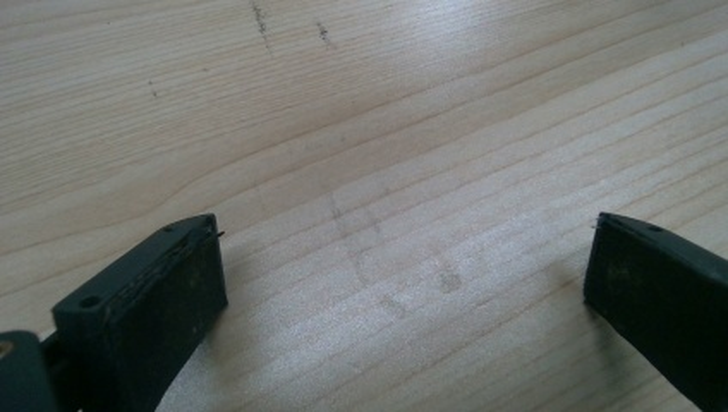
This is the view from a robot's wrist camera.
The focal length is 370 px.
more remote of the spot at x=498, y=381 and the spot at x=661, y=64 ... The spot at x=661, y=64
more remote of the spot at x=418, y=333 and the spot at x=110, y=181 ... The spot at x=110, y=181
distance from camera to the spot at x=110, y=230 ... 106 mm
